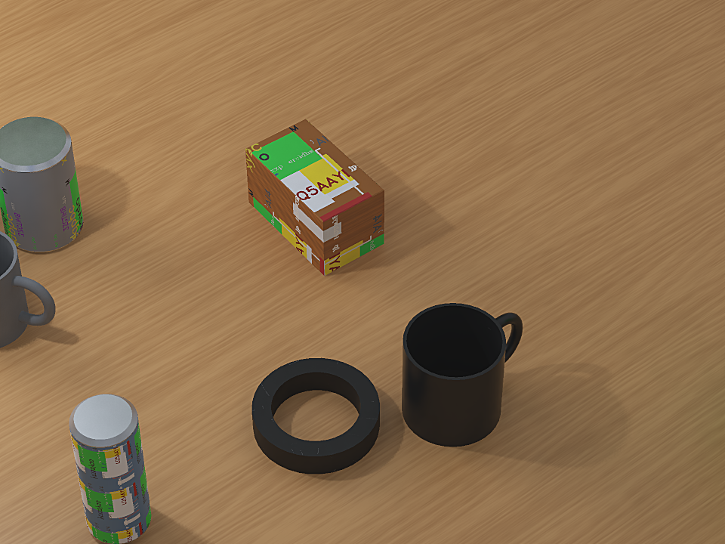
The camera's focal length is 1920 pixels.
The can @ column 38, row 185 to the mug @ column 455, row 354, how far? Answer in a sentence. They're about 1.3 feet apart.
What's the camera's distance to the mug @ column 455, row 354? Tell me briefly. 5.5 feet from the camera.
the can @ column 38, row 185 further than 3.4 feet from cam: Yes.
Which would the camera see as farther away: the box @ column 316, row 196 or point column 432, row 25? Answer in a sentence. I think point column 432, row 25.
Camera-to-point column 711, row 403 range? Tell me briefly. Depth: 5.4 feet.
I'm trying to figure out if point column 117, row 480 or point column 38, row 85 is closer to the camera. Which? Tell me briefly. Should be point column 117, row 480.
